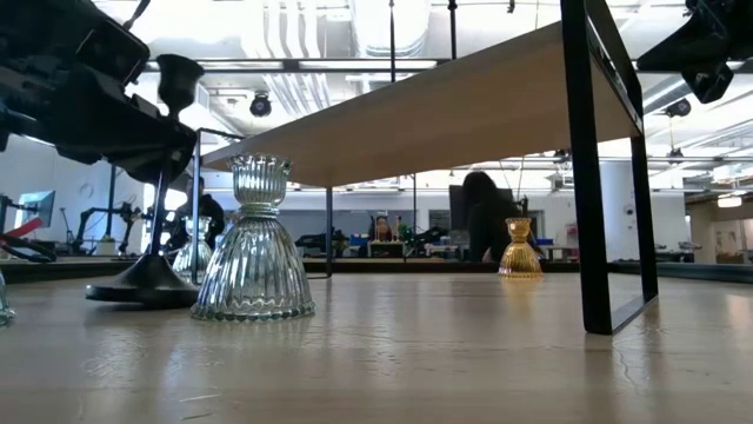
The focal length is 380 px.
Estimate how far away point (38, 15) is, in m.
0.304
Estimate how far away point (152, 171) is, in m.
0.360
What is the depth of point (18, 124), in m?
0.282
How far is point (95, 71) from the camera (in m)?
0.298
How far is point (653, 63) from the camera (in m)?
0.434
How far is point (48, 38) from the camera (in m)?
0.312
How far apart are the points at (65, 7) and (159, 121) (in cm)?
12.0
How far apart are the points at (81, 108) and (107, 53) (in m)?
0.063
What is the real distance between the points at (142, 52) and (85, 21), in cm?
4.2
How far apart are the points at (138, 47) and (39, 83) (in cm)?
7.3
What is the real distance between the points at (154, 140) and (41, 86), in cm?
9.9
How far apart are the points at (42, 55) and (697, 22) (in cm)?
63.8
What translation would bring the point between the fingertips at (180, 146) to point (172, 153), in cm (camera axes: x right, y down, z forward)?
-0.7, 0.5, 0.3
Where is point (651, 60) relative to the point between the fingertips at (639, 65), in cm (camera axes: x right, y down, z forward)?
0.5, -0.1, -1.2
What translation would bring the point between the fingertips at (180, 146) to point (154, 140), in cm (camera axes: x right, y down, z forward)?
-1.5, -0.3, -0.6
